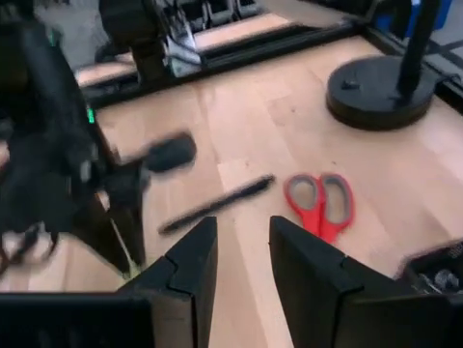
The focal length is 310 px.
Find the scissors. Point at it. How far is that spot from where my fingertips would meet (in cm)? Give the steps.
Where the fingertips would meet: at (242, 229), depth ~ 10.9 cm
Scissors: at (313, 212), depth ~ 31.1 cm
Ahead = object depth - fingertip depth = 31.1 - 10.9 = 20.2 cm
Right of the fingertips ~ 9.1 cm
Down from the fingertips ~ 1.7 cm
Total distance = sqrt(ahead**2 + right**2 + down**2) = sqrt(20.2**2 + 9.1**2 + 1.7**2) = 22.2 cm
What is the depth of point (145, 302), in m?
0.035
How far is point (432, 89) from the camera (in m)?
0.368
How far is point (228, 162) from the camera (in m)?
0.399
